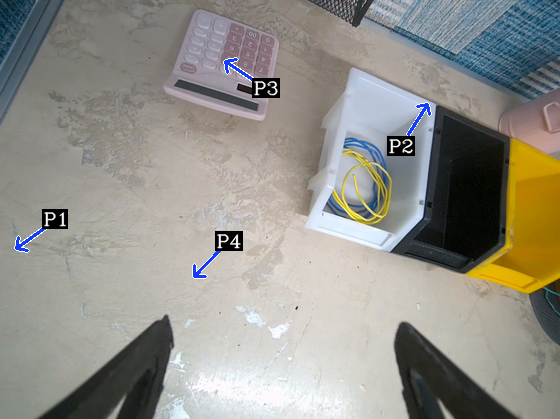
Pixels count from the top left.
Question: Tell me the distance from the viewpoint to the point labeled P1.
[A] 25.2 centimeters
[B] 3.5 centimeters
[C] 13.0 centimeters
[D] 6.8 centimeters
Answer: [A]

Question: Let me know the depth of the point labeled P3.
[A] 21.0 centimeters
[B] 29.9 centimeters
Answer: [B]

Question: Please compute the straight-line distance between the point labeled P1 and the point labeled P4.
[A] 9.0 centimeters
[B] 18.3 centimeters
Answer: [B]

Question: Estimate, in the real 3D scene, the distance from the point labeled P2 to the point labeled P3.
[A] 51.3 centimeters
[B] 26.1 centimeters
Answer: [B]

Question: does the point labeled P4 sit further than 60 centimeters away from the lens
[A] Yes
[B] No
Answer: [B]

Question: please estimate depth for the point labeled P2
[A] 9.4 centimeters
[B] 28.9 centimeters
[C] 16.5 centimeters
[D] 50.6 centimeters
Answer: [B]

